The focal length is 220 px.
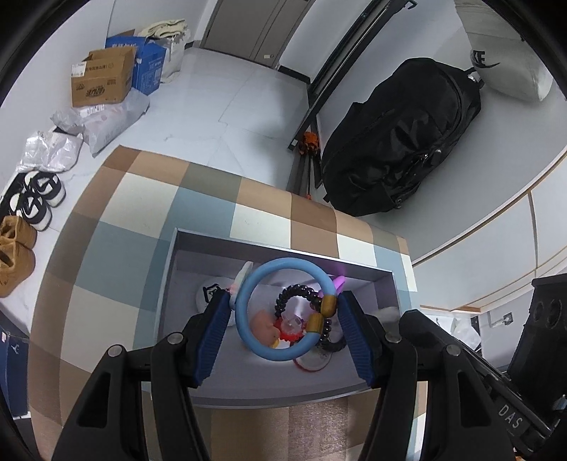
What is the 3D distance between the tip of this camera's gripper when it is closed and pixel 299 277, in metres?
0.052

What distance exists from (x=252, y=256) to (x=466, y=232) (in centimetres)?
40.0

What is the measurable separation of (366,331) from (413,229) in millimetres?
441

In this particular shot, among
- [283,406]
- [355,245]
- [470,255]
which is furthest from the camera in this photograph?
[470,255]

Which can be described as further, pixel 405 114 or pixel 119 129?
pixel 119 129

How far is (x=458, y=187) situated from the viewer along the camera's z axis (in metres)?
0.324

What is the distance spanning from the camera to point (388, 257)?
11.31 inches

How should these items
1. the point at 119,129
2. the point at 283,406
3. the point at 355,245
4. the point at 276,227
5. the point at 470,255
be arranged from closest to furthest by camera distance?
the point at 283,406 → the point at 276,227 → the point at 355,245 → the point at 470,255 → the point at 119,129

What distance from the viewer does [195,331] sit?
0.249 ft

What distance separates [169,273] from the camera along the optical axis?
0.369 ft

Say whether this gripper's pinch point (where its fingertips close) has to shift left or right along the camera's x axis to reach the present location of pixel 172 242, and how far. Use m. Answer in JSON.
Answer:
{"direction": "left", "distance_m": 0.062}

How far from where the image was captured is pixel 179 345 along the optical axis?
0.217ft

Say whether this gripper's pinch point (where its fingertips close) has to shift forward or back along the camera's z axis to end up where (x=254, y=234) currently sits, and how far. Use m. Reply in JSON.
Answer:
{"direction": "forward", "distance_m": 0.084}

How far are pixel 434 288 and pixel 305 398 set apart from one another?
674mm

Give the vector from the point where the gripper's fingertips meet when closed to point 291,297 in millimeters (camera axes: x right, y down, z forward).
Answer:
(7, 9, 37)

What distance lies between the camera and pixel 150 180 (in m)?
0.186

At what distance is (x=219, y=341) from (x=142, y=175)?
188 mm

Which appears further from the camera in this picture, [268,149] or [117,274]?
[268,149]

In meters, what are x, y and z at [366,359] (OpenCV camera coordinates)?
(0.030, 0.043, 0.067)

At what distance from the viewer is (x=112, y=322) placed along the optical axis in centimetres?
11.8

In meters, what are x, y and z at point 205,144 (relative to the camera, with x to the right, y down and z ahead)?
(-0.332, -0.414, 0.826)

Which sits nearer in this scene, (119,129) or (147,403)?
(147,403)

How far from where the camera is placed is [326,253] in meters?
0.243

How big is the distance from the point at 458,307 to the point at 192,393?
124.0 cm

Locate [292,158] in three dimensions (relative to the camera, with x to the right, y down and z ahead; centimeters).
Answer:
(4.5, -41.0, 102.4)

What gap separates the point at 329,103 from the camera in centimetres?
107.5

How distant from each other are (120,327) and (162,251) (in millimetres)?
73
